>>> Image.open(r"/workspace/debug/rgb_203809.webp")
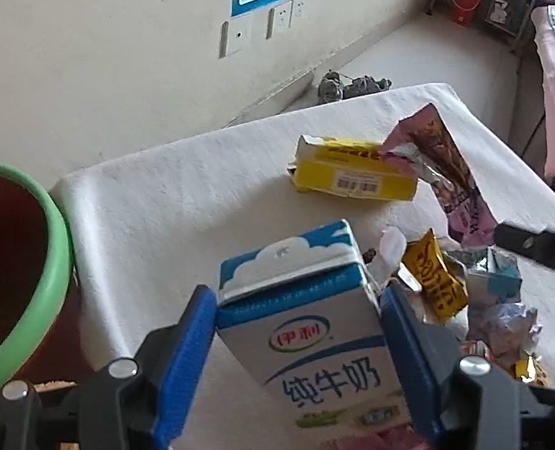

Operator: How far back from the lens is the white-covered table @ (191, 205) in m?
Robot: about 0.348 metres
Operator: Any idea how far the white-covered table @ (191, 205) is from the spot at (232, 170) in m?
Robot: about 0.060 metres
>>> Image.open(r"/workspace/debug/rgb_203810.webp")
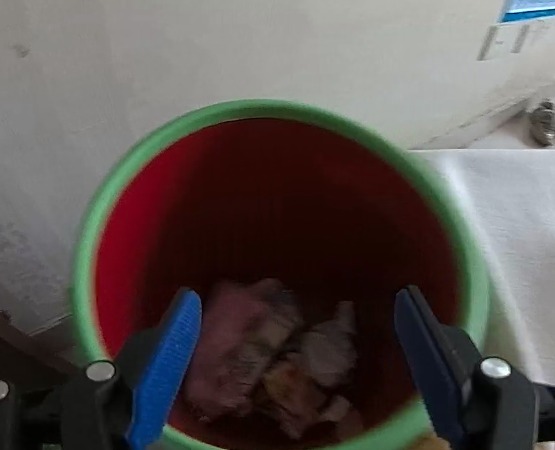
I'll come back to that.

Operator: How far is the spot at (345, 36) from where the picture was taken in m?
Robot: about 0.451 metres
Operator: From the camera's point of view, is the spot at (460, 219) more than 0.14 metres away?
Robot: yes
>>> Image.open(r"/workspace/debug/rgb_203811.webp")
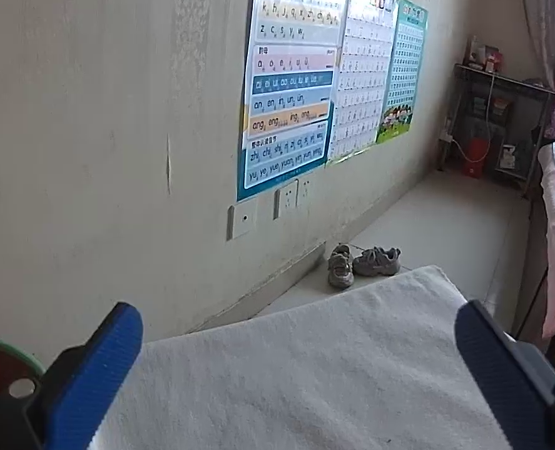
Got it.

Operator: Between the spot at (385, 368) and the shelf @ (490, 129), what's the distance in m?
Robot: about 2.464 metres
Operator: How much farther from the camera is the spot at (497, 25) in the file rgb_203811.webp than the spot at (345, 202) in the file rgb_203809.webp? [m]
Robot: 1.795 metres
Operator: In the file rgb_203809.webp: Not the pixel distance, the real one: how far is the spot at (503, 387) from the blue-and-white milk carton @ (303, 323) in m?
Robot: about 0.061 metres
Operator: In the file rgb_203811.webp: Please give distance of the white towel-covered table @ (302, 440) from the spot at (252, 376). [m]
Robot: about 0.097 metres
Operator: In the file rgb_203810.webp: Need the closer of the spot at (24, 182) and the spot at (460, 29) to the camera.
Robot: the spot at (24, 182)
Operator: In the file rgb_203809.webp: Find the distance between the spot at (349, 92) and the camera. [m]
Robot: about 1.243 metres
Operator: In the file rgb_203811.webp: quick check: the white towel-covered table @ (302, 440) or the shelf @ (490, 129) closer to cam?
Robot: the white towel-covered table
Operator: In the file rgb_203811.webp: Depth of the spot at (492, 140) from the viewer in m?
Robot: about 2.328 metres
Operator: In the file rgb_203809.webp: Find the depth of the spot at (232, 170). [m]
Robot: about 0.381 metres
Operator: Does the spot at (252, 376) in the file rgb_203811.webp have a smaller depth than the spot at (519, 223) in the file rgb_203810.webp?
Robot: no
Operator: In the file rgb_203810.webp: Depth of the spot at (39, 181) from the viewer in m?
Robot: about 0.368 metres
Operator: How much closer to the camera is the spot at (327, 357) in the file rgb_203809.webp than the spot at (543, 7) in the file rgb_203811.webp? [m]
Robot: 1.720 metres
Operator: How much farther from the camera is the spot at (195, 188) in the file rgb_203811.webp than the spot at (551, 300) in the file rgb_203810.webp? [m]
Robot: 0.546 metres
